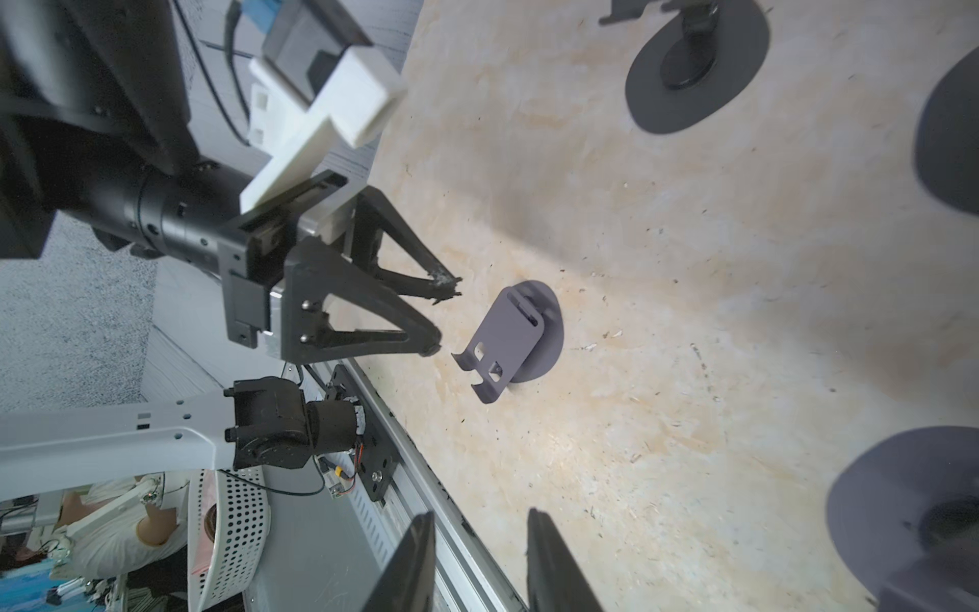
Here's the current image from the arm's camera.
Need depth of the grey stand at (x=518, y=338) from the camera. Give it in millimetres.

It's roughly 281 mm from the lens.

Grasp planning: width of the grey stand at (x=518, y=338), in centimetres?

7 cm wide.

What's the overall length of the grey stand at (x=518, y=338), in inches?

That's around 4 in.

